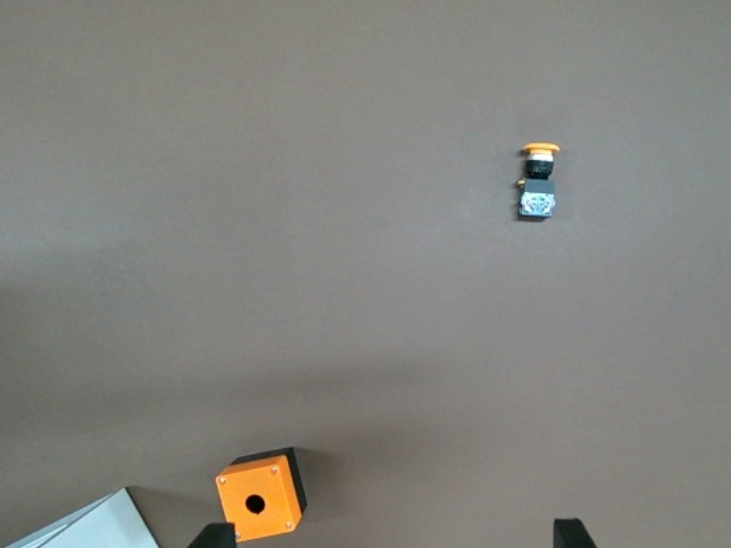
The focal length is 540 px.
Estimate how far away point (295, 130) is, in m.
0.60
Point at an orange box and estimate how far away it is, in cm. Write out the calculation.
Position in the image: (258, 488)
Edges: (223, 505), (301, 485)
Apparent size = √((301 - 223)² + (505 - 485)²) = 81 px
True size ≈ 8.5 cm
Distance from the camera = focal length · true size / apparent size = 540 · 8.5 / 81 = 56.7 cm
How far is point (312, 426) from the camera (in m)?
0.64
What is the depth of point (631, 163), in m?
0.60
